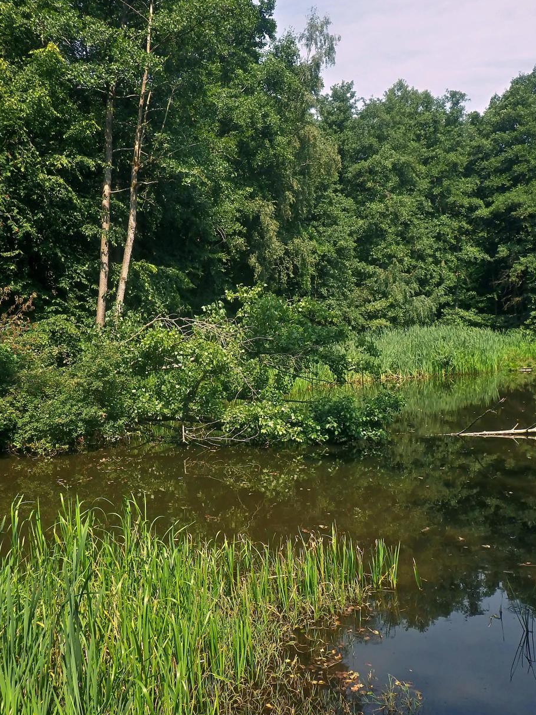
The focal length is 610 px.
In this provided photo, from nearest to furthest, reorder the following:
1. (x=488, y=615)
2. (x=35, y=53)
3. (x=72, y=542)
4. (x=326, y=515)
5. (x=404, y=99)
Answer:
(x=72, y=542), (x=488, y=615), (x=326, y=515), (x=35, y=53), (x=404, y=99)

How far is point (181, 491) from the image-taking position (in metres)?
8.48

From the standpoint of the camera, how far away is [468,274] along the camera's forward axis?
1222 inches

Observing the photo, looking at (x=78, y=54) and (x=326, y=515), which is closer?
(x=326, y=515)

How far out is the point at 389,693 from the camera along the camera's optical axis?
3886 millimetres

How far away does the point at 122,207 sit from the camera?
50.2 feet

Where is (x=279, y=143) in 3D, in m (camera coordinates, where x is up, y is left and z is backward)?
(7.28, -0.39, -20.87)

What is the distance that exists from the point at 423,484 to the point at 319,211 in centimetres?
2083

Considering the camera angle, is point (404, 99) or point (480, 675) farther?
point (404, 99)

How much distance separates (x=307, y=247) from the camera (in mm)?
23090

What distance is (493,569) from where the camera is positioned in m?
5.79

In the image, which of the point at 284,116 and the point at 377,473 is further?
the point at 284,116

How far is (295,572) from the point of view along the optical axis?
517 cm

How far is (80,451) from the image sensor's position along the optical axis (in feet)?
34.7

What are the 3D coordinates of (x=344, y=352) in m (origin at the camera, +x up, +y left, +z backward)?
(0.09, -1.38, -11.12)

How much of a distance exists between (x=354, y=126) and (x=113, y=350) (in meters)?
25.0

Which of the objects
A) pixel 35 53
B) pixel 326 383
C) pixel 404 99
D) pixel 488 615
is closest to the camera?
pixel 488 615

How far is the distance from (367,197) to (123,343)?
858 inches

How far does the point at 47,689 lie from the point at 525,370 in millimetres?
20966

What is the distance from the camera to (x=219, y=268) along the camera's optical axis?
68.5 feet

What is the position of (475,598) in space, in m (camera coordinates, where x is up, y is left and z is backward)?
(-2.08, -1.79, -5.28)

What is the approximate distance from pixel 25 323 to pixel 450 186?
994 inches

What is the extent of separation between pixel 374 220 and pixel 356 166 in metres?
3.08
